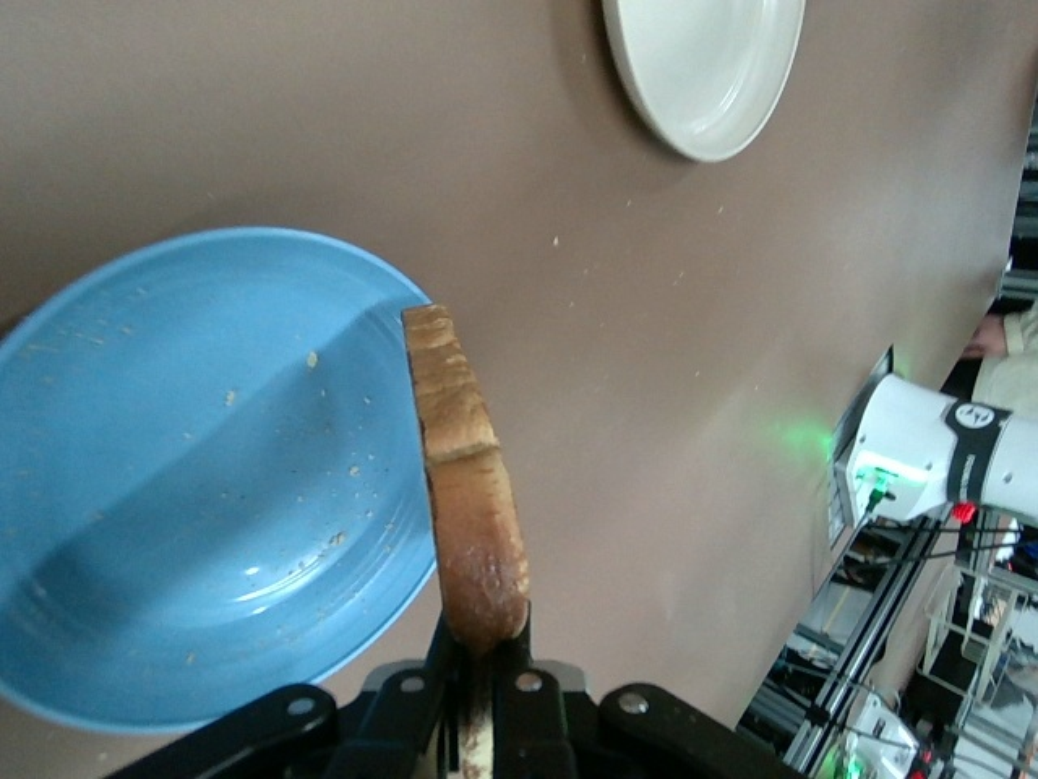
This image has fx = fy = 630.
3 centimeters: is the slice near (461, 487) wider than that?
no
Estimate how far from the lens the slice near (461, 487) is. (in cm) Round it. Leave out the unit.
12
